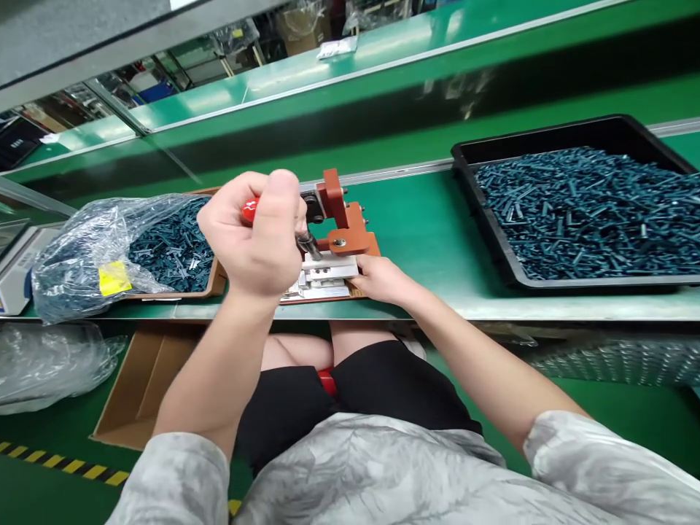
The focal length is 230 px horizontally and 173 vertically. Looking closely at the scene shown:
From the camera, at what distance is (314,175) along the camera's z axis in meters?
1.014

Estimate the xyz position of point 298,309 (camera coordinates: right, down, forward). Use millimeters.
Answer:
(-96, 113, 405)

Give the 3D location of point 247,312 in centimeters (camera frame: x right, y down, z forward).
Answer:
(-7.7, 5.0, 15.9)

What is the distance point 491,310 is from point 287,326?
133.4 centimetres

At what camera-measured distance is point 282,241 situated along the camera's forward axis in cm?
11.7

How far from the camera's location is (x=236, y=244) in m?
0.122

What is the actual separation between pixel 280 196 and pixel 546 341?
85.0 centimetres

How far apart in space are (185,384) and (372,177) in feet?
1.935

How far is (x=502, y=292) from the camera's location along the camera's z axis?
409 mm

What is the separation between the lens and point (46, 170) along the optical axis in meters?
1.199

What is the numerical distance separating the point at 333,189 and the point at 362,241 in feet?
0.318

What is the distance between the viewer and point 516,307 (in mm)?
393

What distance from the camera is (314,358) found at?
593 millimetres

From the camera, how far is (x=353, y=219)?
0.318 meters

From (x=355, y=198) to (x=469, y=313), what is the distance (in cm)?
37.3

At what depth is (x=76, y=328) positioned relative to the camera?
3.390ft

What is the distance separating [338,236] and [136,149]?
52.06 inches

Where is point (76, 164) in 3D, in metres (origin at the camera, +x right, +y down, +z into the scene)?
(-1.665, -0.810, 1.071)
